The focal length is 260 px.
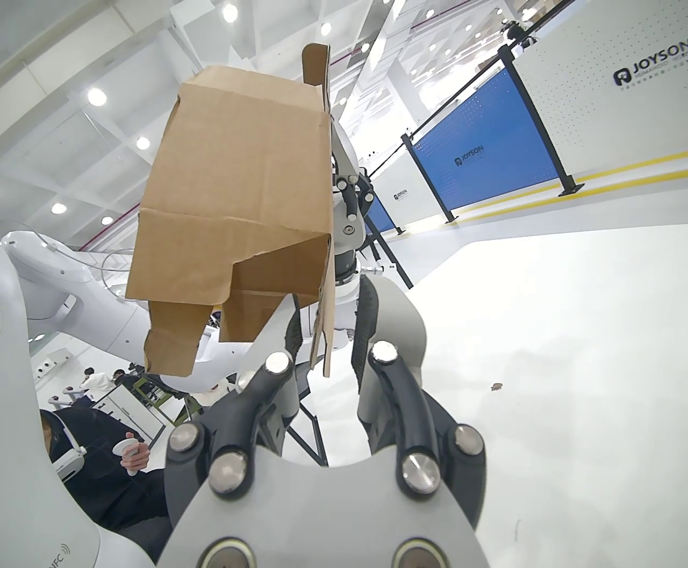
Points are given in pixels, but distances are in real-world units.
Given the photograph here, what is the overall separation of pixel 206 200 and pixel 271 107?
0.221ft

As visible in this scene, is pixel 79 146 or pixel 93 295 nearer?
pixel 93 295

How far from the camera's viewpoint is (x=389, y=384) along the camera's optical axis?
75 mm

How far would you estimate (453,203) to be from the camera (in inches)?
112.66

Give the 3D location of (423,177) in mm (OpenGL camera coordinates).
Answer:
(1131, 1315, -3050)

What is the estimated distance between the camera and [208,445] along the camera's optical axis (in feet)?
0.23

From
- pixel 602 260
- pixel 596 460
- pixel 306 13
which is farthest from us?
pixel 306 13

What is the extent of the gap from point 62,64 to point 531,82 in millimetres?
4545

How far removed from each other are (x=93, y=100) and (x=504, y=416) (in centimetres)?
502.2

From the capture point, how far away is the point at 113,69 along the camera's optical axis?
303.4 centimetres

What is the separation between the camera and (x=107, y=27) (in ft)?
8.48

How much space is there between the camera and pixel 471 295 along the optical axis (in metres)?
0.51

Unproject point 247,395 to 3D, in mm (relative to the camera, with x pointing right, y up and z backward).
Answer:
(-23, -30, -74)

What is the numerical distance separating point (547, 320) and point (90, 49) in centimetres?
468.8

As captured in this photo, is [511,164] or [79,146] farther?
[79,146]

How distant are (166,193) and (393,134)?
6.01 metres

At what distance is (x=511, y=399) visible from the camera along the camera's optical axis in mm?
288

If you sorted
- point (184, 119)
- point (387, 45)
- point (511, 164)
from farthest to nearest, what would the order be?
point (387, 45)
point (511, 164)
point (184, 119)

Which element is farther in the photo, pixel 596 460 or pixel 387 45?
pixel 387 45

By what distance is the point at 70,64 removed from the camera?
259.1cm

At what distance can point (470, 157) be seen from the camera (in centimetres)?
235.2

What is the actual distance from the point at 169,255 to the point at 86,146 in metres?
5.16

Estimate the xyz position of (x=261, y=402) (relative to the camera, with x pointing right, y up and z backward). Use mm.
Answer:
(-19, -31, -73)
